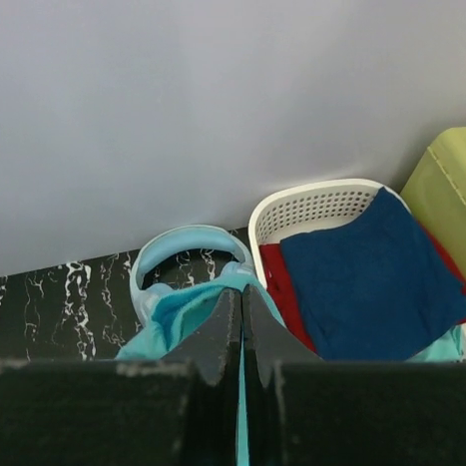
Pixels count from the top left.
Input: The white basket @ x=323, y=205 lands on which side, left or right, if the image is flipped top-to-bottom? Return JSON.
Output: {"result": "right"}
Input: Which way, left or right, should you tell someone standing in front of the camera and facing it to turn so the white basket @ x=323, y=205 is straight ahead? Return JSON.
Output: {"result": "left"}
